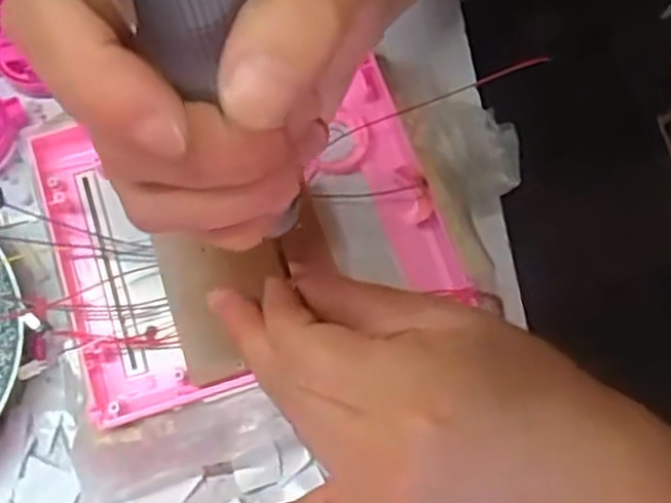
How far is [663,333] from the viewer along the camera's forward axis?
1.837ft

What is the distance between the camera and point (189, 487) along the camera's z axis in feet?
1.078

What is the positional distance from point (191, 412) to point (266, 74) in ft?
0.634

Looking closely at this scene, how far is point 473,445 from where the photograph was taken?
0.246 meters

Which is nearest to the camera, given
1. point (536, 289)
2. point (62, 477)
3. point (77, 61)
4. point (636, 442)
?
point (77, 61)

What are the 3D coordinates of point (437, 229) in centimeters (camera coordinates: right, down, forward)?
(4.3, -1.0, 33.5)

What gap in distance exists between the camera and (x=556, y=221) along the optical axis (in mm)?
562

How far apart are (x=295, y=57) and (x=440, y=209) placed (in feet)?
0.659

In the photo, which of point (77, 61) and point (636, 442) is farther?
point (636, 442)

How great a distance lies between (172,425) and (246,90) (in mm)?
194

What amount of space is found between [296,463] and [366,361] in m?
0.113

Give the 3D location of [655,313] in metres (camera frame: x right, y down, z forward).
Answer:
(0.219, 0.041, 0.562)

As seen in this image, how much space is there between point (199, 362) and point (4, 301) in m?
0.103

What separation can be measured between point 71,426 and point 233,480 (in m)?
0.075

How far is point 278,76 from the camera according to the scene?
14.6 cm

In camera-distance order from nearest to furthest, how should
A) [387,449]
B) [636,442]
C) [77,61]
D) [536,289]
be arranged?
[77,61], [387,449], [636,442], [536,289]

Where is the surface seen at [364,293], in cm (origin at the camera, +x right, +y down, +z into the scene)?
(1.0, 1.5, 28.2)

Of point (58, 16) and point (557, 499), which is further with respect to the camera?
point (557, 499)

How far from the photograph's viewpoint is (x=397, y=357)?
242 millimetres

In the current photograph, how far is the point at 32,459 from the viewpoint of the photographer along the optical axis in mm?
322

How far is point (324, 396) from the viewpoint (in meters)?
0.249

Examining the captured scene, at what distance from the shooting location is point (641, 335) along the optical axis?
0.562 meters
